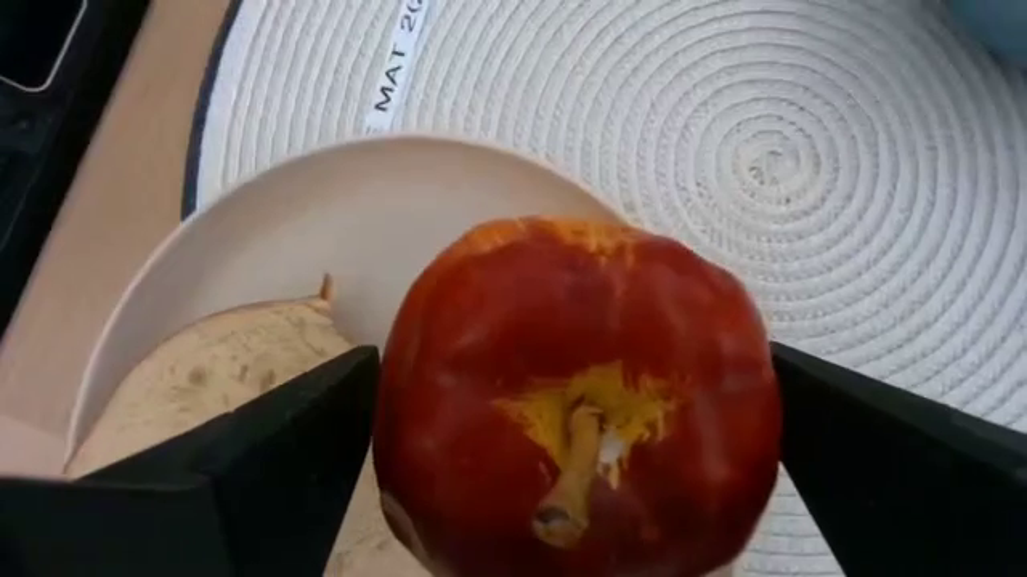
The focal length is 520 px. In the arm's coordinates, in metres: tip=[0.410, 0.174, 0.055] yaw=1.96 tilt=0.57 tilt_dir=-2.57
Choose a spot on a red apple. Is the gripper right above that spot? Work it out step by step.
Red apple: pixel (580, 422)
Spot straight below the gripper: (562, 374)
Error right in the picture ≈ 0.003 m
Error up in the picture ≈ -0.008 m
Picture right, in the arm's axes = (cos(yaw), sin(yaw)) = (cos(1.96), sin(1.96)) = (-0.379, 0.925)
Picture up, in the arm's axes = (-sin(yaw), cos(yaw)) = (-0.925, -0.379)
Move = error right * picture right + error up * picture up = 0.003 * (-0.379, 0.925) + (-0.008) * (-0.925, -0.379) = (0.006, 0.006) m
Goal = tip + move = (0.410, 0.174) + (0.006, 0.006) = (0.416, 0.180) m
Distance to move = sqrt(0.006^2 + 0.006^2) = 0.008 m
Lined up (within 0.02 m)? 0.008 < 0.02, so yes
